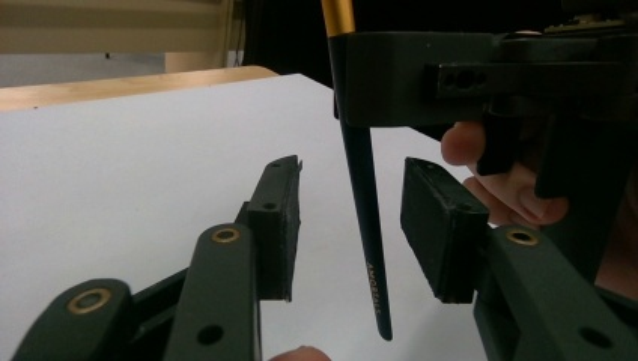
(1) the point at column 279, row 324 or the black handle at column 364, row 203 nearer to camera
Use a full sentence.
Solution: Between the point at column 279, row 324 and the black handle at column 364, row 203, the one closer to the camera is the black handle at column 364, row 203.
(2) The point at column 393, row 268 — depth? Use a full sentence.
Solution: From the lens, the point at column 393, row 268 is about 10.1 inches away.
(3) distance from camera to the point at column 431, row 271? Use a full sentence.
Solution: Along the camera's viewing axis, the point at column 431, row 271 is 3.3 inches out.
